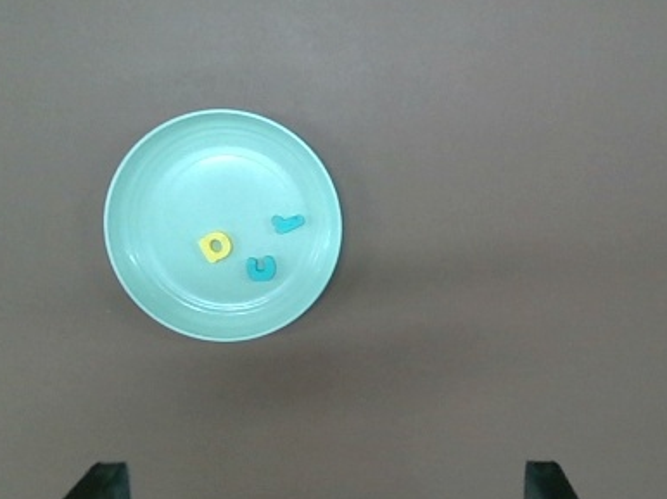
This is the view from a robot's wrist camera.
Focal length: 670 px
The green plate @ (x=222, y=225) measures 19.9 cm across.
